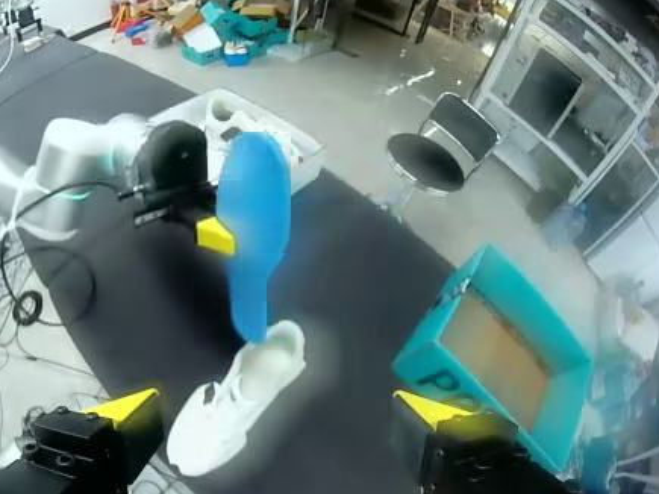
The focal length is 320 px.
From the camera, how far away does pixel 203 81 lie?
2415 millimetres

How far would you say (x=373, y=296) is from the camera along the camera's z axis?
25.30 inches

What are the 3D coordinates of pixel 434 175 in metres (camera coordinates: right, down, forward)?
(0.447, -0.308, 1.287)

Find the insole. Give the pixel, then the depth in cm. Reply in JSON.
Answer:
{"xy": [252, 231], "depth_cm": 25.3}

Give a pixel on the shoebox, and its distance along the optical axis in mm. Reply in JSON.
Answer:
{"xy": [496, 352], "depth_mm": 630}

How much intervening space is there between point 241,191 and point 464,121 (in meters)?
1.349

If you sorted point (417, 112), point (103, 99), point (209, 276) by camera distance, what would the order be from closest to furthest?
1. point (209, 276)
2. point (103, 99)
3. point (417, 112)

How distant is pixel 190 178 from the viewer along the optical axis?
0.320 m

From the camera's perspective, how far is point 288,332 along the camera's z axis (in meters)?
0.448

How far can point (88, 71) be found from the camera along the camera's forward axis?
3.119ft

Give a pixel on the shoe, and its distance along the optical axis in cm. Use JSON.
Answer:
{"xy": [232, 394], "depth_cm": 34.2}

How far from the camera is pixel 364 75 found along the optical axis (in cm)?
301.2

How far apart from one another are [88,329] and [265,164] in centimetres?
51.0

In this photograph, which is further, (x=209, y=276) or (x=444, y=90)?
(x=444, y=90)

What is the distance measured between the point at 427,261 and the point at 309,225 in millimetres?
288

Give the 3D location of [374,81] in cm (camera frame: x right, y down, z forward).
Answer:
(51.7, -171.1, 297.8)

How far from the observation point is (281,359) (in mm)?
453

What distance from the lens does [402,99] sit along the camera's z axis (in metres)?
2.868

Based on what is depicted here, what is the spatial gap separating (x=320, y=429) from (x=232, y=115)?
28.52 inches

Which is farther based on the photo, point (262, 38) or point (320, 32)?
point (320, 32)
